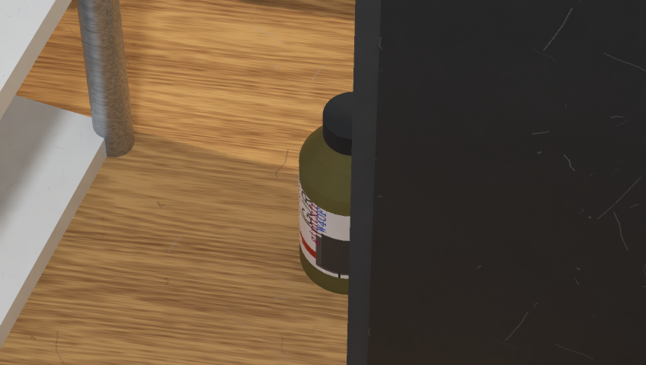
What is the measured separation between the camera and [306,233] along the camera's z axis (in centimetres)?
108.5

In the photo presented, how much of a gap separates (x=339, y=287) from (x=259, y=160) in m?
0.099

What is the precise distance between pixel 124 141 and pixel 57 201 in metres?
0.056

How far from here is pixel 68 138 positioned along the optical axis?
3.770ft

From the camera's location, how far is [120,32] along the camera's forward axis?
3.579ft

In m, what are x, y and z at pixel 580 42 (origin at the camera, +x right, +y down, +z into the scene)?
(0.088, -0.048, 0.727)

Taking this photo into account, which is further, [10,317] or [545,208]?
[10,317]

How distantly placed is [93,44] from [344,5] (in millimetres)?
197

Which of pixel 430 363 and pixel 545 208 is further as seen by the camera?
pixel 430 363

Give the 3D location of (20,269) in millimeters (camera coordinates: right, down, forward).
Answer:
(-157, 45, 1096)

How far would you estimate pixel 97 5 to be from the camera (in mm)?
1063

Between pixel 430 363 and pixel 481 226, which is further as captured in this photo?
pixel 430 363

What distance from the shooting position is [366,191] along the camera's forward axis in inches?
31.96

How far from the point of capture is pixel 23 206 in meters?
1.121

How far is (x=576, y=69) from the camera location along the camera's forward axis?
73.8 cm

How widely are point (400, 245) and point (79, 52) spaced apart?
1.380ft

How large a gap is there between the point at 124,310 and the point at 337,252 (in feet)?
0.385

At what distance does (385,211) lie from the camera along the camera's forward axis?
82.0 centimetres

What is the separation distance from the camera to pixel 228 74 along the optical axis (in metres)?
1.198

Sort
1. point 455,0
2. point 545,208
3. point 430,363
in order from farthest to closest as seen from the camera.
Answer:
point 430,363, point 545,208, point 455,0

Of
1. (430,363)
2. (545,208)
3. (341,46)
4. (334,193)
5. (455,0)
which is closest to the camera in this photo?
(455,0)

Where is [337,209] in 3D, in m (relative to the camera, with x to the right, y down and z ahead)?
(0.007, 0.013, 1.049)

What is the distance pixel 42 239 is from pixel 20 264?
0.061ft
